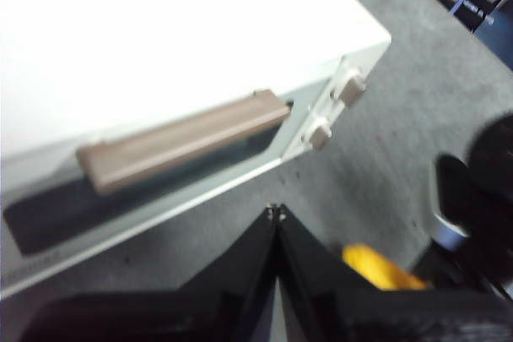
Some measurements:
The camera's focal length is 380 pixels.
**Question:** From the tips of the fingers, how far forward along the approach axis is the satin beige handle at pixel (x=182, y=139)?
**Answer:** approximately 0.105 metres

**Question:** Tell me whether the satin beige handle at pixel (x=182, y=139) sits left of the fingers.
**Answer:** yep

